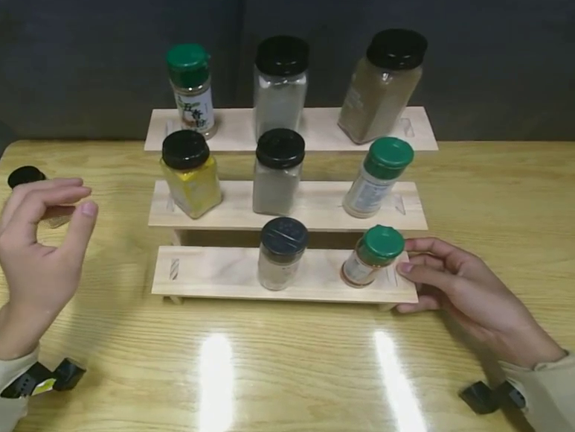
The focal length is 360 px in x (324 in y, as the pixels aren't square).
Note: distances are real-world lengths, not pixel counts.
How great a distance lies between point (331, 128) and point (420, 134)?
0.286ft

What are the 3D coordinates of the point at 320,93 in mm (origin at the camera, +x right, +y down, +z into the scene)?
(41, -172, 479)

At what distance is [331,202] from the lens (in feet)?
1.350

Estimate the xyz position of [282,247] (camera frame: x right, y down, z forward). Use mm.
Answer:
(-4, 29, 313)

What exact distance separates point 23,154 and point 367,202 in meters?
0.570

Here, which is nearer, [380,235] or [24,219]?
[24,219]

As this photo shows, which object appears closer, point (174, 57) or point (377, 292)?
point (174, 57)

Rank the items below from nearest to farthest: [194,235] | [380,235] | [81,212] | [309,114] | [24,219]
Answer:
1. [24,219]
2. [81,212]
3. [380,235]
4. [309,114]
5. [194,235]

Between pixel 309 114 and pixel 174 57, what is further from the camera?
pixel 309 114

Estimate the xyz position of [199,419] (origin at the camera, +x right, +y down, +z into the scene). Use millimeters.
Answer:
(-93, 243, 382)

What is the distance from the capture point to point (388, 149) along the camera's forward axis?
329 millimetres

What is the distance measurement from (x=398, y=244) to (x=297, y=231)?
0.092m

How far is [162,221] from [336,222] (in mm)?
185

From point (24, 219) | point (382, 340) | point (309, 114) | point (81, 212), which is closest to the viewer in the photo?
point (24, 219)

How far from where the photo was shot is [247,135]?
0.380 m

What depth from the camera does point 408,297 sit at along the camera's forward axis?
1.389 feet

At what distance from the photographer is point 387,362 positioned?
43.2cm

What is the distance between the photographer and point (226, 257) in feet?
1.389

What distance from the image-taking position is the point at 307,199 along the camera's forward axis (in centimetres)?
40.8

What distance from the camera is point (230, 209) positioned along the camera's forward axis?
39.3 cm

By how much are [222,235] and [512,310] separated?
0.328m

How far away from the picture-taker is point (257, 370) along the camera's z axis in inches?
16.17

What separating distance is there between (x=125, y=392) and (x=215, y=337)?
0.394ft
